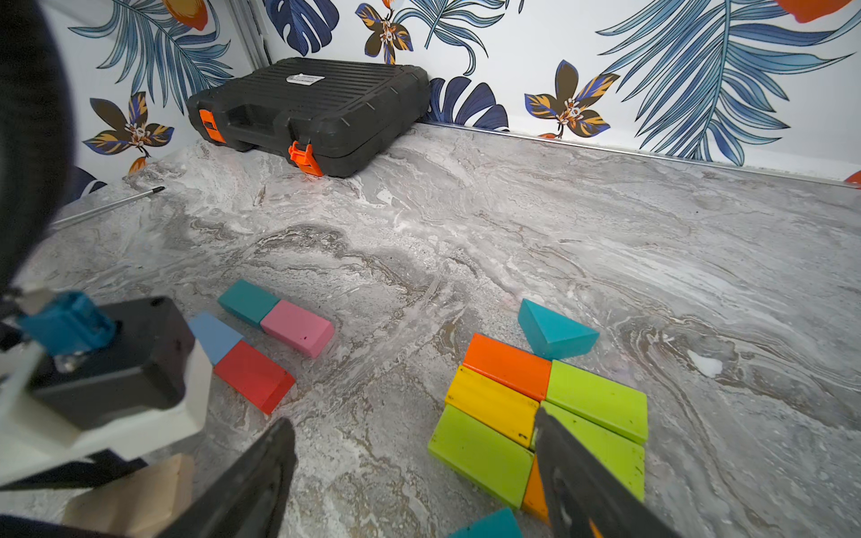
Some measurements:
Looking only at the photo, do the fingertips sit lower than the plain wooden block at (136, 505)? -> No.
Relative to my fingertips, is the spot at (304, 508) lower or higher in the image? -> Lower.
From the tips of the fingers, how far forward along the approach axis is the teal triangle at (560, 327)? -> 12.2 cm.
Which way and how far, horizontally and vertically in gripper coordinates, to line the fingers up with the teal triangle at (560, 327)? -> 10.7 cm to the right, 5.5 cm down.
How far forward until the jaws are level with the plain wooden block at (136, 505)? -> 2.4 cm.
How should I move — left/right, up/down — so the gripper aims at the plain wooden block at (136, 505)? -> 14.8 cm to the left, 8.9 cm down.
